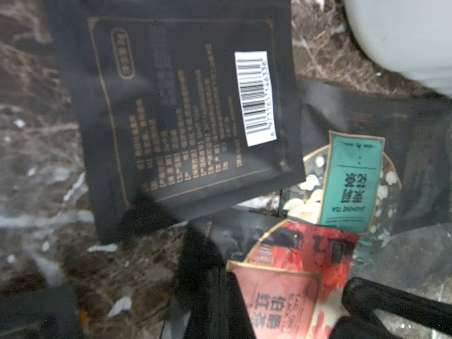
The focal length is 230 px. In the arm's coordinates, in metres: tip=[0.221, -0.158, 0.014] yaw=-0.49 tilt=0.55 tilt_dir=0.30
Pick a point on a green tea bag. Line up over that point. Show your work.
Green tea bag: pixel (350, 181)
Where the gripper would land: (221, 280)
Offset right in the image ≈ 0.068 m
Offset up in the image ≈ 0.035 m
Image right, in the arm's axes = (cos(yaw), sin(yaw)) = (cos(-0.49), sin(-0.49)) = (0.882, -0.471)
Image up, in the arm's axes = (-sin(yaw), cos(yaw)) = (0.471, 0.882)
Move = offset right × image right + offset up × image up = 0.068 × (0.882, -0.471) + 0.035 × (0.471, 0.882) = (0.076, -0.001) m
Target = tip + move = (0.221, -0.158) + (0.076, -0.001) = (0.297, -0.159) m
Length of the move = √(0.076² + (-0.001)²) = 0.076 m
Lined up before the move (within 0.02 m)? 0.076 ≥ 0.02, so no
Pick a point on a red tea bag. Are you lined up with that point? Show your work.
Red tea bag: pixel (287, 294)
Where the gripper would land: (221, 280)
Offset right in the image ≈ 0.028 m
Offset up in the image ≈ -0.009 m
Image right, in the arm's axes = (cos(yaw), sin(yaw)) = (cos(-0.49), sin(-0.49)) = (0.882, -0.471)
Image up, in the arm's axes = (-sin(yaw), cos(yaw)) = (0.471, 0.882)
Move = offset right × image right + offset up × image up = 0.028 × (0.882, -0.471) + (-0.009) × (0.471, 0.882) = (0.020, -0.021) m
Target = tip + move = (0.221, -0.158) + (0.020, -0.021) = (0.241, -0.179) m
Length of the move = √(0.020² + (-0.021)²) = 0.029 m
Lined up (within 0.02 m)? 0.029 ≥ 0.02, so no
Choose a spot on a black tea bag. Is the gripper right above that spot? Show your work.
Black tea bag: pixel (178, 98)
Where the gripper would land: (221, 280)
Offset right in the image ≈ -0.018 m
Offset up in the image ≈ 0.070 m
Image right, in the arm's axes = (cos(yaw), sin(yaw)) = (cos(-0.49), sin(-0.49)) = (0.882, -0.471)
Image up, in the arm's axes = (-sin(yaw), cos(yaw)) = (0.471, 0.882)
Move = offset right × image right + offset up × image up = -0.018 × (0.882, -0.471) + 0.070 × (0.471, 0.882) = (0.017, 0.070) m
Target = tip + move = (0.221, -0.158) + (0.017, 0.070) = (0.238, -0.088) m
Length of the move = √(0.017² + 0.070²) = 0.072 m
Lined up (within 0.02 m)? 0.072 ≥ 0.02, so no
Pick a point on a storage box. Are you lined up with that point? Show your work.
Storage box: pixel (448, 28)
Where the gripper would land: (221, 280)
Offset right in the image ≈ 0.069 m
Offset up in the image ≈ 0.091 m
Image right, in the arm's axes = (cos(yaw), sin(yaw)) = (cos(-0.49), sin(-0.49)) = (0.882, -0.471)
Image up, in the arm's axes = (-sin(yaw), cos(yaw)) = (0.471, 0.882)
Move = offset right × image right + offset up × image up = 0.069 × (0.882, -0.471) + 0.091 × (0.471, 0.882) = (0.104, 0.048) m
Target = tip + move = (0.221, -0.158) + (0.104, 0.048) = (0.325, -0.110) m
Length of the move = √(0.104² + 0.048²) = 0.115 m
Lined up (within 0.02 m)? 0.115 ≥ 0.02, so no
